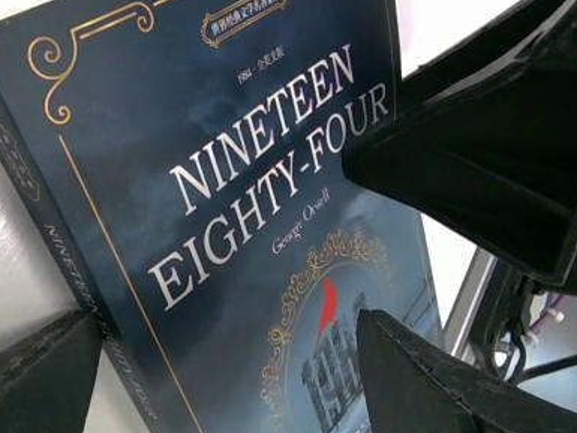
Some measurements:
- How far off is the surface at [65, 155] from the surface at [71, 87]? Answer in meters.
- 0.014 m or so.
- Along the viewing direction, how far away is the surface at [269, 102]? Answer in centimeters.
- The camera is 16.7 cm from the surface at [269, 102].
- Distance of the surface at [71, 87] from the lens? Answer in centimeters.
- 11.9 cm or so.
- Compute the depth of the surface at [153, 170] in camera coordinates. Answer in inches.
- Depth: 5.4 in.
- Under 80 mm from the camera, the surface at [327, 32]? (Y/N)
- N
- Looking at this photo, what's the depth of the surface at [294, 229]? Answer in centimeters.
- Estimated at 18.3 cm.
